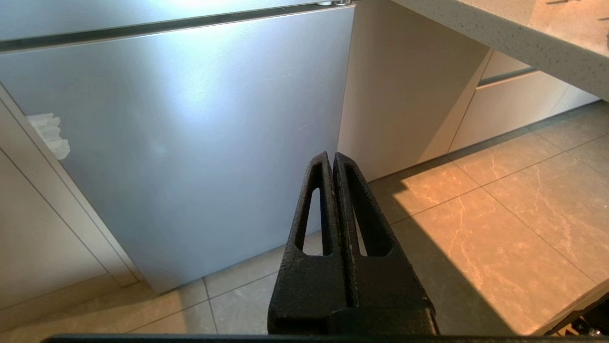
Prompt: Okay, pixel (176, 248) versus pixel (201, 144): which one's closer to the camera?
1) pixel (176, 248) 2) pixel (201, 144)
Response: 2

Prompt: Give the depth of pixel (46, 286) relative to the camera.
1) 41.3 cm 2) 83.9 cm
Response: 2

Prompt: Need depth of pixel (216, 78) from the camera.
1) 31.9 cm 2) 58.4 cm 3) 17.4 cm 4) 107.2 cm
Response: 2

